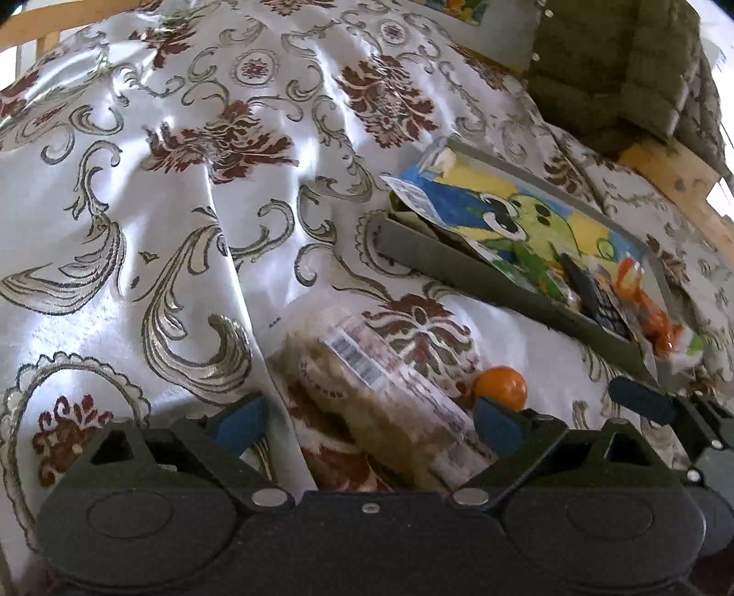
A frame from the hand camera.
Query: Compute the depth of point (260, 47) in camera coordinates. Round it.
Result: approximately 35 centimeters
Query: Depth check: which is nearer the camera, point (341, 175) or point (392, 246)?
Result: point (392, 246)
Query: Which one's nearer, point (273, 450) or point (339, 377)?
Result: point (273, 450)
Query: Camera-to-point (341, 286) range? Round it.
Result: approximately 24 centimeters
